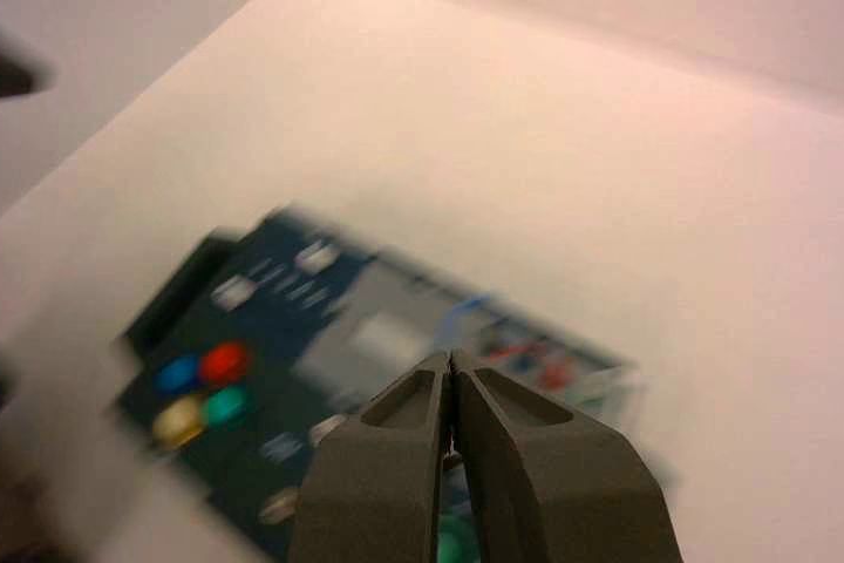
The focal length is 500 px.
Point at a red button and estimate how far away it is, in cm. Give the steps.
Location: (225, 360)
Edges: (224, 344), (224, 385)
Size in the image = 385 - 344 = 41 px
True size ≈ 2.9 cm
Depth = focal length · true size / size in the image = 500 · 2.9 / 41 = 35.4 cm
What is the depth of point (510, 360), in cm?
32.4
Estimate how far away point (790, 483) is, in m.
0.334
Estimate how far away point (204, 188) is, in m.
0.573
